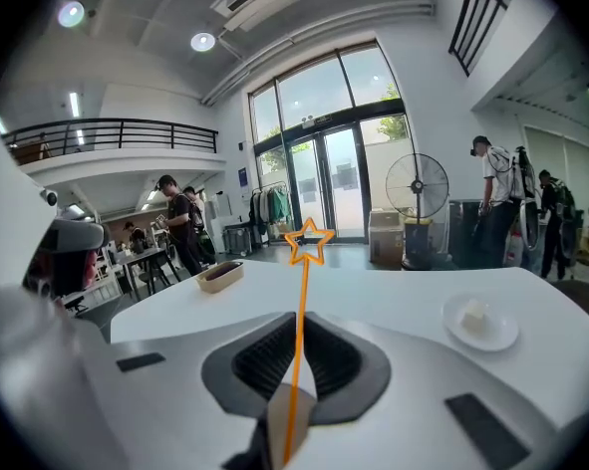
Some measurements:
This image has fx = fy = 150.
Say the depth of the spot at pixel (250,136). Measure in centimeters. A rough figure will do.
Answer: Estimated at 364 cm.
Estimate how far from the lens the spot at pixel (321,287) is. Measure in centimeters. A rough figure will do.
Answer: I'd estimate 44 cm.
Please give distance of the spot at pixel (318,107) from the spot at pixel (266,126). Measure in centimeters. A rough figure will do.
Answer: 148 cm or so.
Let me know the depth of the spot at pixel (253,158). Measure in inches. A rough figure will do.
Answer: Around 148 in.
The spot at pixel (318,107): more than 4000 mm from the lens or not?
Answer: No.
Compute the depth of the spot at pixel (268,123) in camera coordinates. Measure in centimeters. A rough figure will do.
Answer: Around 344 cm.
